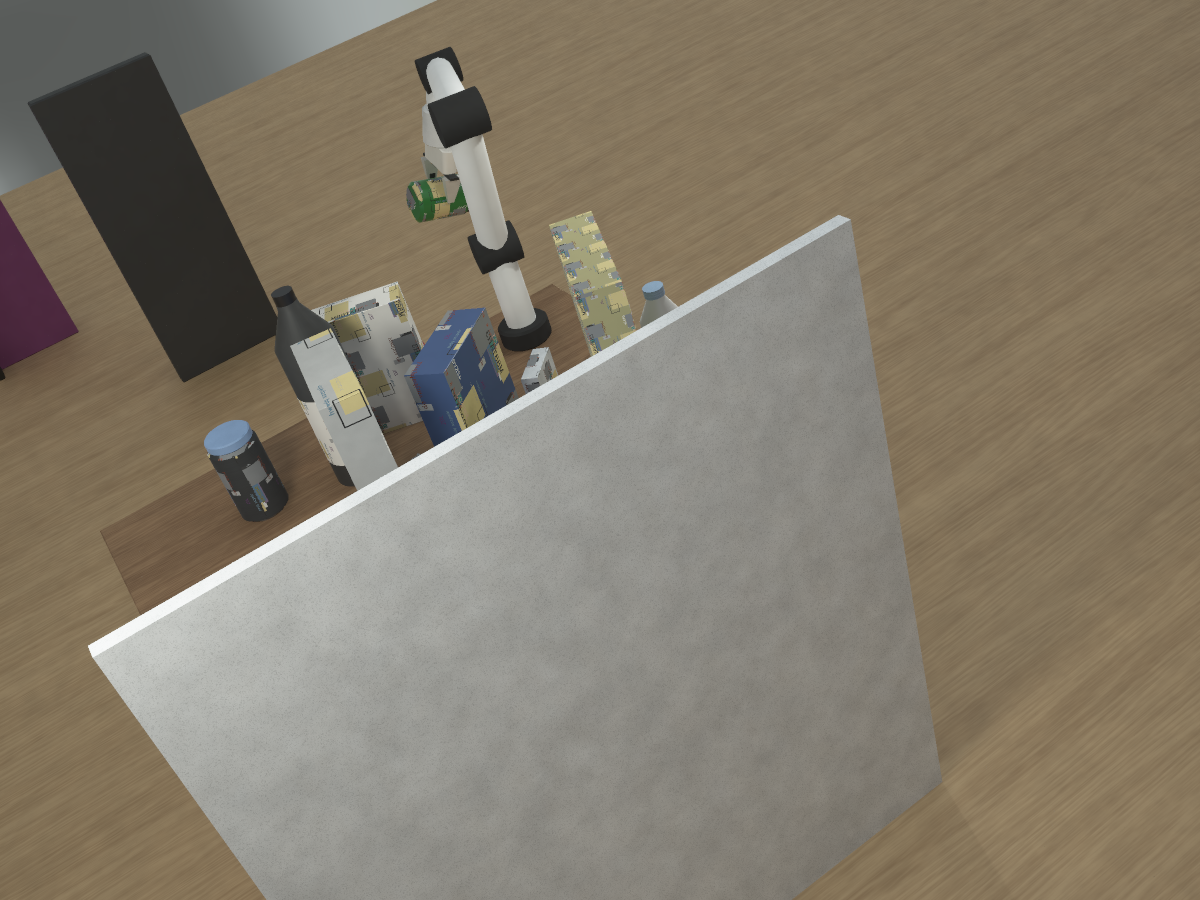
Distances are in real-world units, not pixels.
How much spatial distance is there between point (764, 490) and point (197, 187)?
98.96 inches

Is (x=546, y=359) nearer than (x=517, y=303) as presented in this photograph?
Yes

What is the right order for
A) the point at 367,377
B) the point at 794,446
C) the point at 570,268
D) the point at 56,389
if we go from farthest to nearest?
1. the point at 56,389
2. the point at 367,377
3. the point at 570,268
4. the point at 794,446

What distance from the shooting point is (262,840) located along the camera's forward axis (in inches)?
49.21

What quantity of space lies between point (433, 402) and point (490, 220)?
0.38 meters

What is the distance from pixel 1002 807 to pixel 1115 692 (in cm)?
27.9

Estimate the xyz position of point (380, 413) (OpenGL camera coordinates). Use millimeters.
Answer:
(-338, 56, -1911)

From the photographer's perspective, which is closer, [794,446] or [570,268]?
[794,446]

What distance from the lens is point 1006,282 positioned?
2.92 metres

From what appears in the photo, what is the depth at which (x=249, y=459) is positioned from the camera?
176.8cm

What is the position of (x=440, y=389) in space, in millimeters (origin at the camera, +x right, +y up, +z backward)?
(-206, 78, -1602)

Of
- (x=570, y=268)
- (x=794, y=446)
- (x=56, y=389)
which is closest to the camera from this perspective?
(x=794, y=446)

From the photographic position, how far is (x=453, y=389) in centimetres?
160.5

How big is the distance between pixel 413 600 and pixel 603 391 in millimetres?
282

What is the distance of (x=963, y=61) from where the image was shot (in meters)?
4.00

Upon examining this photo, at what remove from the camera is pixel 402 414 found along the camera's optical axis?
1919mm

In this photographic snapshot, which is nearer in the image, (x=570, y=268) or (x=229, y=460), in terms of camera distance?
(x=570, y=268)

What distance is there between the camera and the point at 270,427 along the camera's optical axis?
329.5 cm

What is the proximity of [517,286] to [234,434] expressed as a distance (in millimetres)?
501

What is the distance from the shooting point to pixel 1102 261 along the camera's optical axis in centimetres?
288.4

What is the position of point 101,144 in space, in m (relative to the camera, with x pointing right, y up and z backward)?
(-1.311, 0.803, -3.267)

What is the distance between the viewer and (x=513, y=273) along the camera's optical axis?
6.436 feet

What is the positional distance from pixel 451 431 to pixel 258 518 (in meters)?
0.37
